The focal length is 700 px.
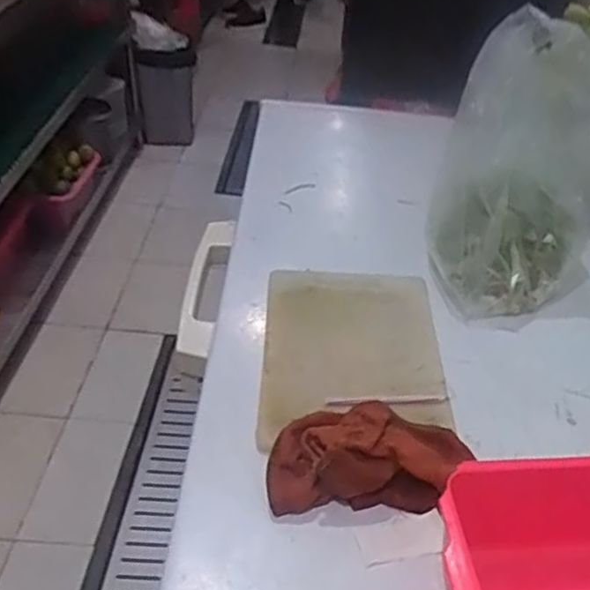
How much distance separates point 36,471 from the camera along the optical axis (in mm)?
1697

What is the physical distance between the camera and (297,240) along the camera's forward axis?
94.0 cm

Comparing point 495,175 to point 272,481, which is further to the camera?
point 495,175

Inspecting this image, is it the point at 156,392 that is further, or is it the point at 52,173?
the point at 52,173

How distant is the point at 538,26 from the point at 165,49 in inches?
84.81

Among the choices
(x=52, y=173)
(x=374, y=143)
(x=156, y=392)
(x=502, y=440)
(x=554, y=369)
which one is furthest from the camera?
(x=52, y=173)

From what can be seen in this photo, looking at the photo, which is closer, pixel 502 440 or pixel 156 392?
pixel 502 440

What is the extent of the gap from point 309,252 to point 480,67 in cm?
29.8

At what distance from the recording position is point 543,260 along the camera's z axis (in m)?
0.83

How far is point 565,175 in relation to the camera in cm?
79.6

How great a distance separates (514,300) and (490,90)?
0.23 metres

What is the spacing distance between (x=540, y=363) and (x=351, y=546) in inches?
12.68

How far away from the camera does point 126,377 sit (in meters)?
1.94

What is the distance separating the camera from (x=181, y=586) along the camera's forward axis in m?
0.53

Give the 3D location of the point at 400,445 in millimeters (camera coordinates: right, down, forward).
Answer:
(93, 133, 599)

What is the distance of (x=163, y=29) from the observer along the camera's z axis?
274.2cm

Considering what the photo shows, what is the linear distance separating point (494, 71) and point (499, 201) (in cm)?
14.2

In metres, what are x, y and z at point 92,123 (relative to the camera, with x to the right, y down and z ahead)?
(-0.624, -0.517, 2.400)

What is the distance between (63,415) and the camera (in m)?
1.85

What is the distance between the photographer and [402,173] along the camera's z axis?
1.10 m

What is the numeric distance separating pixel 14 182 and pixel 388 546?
58.37 inches

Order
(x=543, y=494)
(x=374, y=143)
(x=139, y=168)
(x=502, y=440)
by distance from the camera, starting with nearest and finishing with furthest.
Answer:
(x=543, y=494) → (x=502, y=440) → (x=374, y=143) → (x=139, y=168)

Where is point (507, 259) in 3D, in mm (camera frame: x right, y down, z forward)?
(251, -40, 822)
